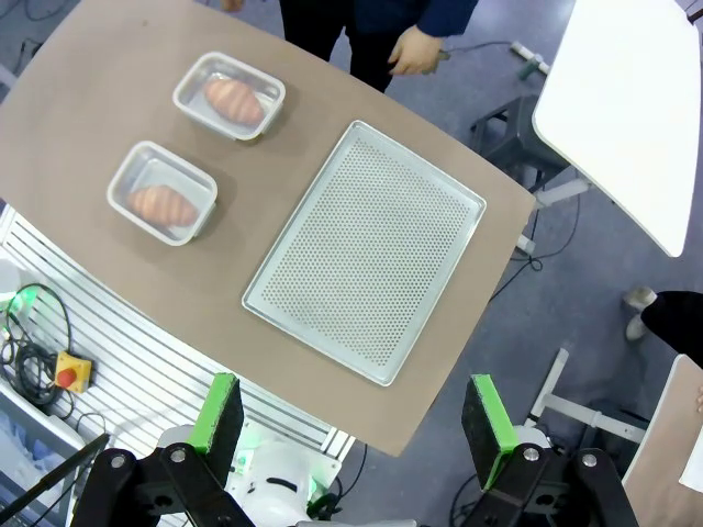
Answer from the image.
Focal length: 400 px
1. From this photo, how wide is the perforated metal tray @ (353, 277)? (in m) Just the number.
0.308
2. Give me the range from the camera to the bread @ (233, 99). (in m) Just the number.
0.700
